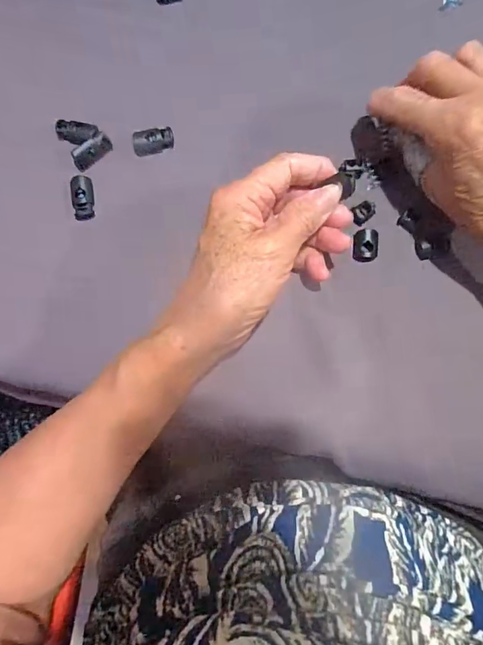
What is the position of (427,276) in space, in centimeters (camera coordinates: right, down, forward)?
(12.8, -3.2, 30.8)

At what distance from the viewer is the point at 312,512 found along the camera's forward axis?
0.303 meters

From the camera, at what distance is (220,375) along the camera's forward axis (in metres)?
0.294

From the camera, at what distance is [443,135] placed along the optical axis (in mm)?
245

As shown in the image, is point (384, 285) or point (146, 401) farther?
point (384, 285)

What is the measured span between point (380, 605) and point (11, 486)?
219mm

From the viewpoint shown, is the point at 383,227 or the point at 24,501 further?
the point at 383,227

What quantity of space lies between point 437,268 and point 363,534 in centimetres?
18.4

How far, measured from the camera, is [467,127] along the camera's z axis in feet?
0.770

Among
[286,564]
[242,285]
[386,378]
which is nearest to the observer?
[242,285]

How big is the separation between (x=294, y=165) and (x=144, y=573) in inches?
11.66

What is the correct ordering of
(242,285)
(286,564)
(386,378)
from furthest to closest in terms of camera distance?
(386,378) → (286,564) → (242,285)

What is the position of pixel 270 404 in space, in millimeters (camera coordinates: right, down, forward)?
(19, 55, 296)

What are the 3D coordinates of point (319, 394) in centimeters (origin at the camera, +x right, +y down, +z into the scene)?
(5.2, 4.8, 29.7)

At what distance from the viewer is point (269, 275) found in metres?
0.238

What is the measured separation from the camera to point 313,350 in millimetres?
300

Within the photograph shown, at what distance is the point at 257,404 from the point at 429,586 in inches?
5.86

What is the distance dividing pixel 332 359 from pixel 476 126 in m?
0.157

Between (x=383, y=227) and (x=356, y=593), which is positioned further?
(x=383, y=227)

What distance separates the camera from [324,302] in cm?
30.5

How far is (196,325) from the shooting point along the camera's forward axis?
238 mm

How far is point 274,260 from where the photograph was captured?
23.9cm

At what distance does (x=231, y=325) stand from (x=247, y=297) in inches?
0.68
